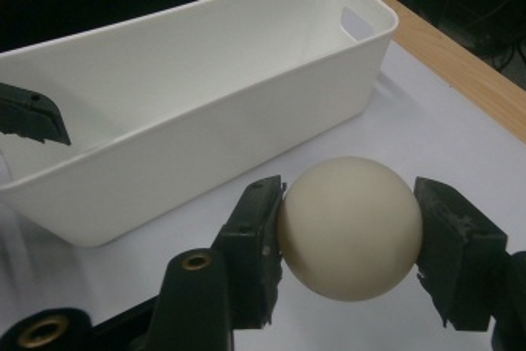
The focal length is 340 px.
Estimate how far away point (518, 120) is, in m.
0.368
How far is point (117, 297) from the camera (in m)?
0.220
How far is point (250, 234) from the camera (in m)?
0.065
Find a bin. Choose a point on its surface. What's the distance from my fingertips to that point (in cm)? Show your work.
Where the fingertips would meet: pixel (340, 206), depth ~ 11.2 cm
Bin: pixel (177, 100), depth ~ 29.2 cm
Forward = object depth - fingertip depth = 29.2 - 11.2 = 18.0 cm
Right of the fingertips ~ -12.6 cm
Down from the fingertips ~ -8.1 cm
Straight-line distance = sqrt(forward**2 + right**2 + down**2) = sqrt(18.0**2 + (-12.6)**2 + (-8.1)**2) = 23.4 cm
